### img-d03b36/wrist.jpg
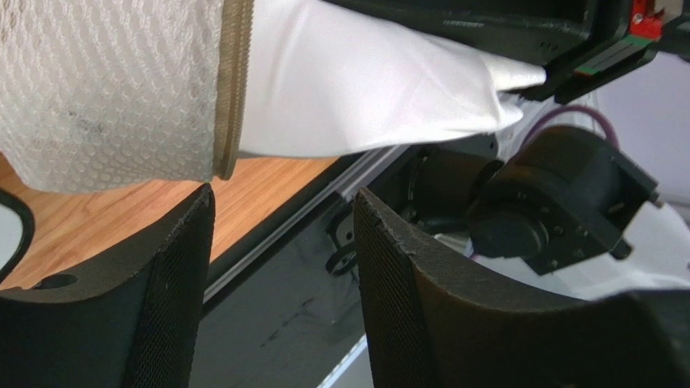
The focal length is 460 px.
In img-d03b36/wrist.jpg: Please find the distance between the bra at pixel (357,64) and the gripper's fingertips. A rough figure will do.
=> 5 cm
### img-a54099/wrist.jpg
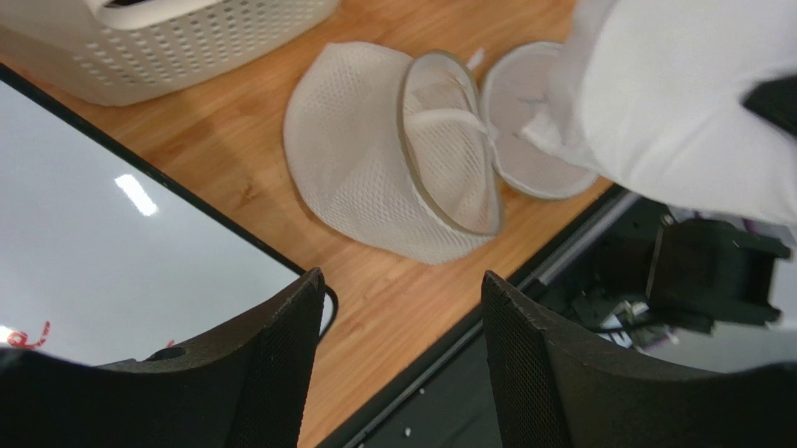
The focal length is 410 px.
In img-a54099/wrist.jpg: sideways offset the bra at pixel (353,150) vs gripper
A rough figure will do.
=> left: 4 cm
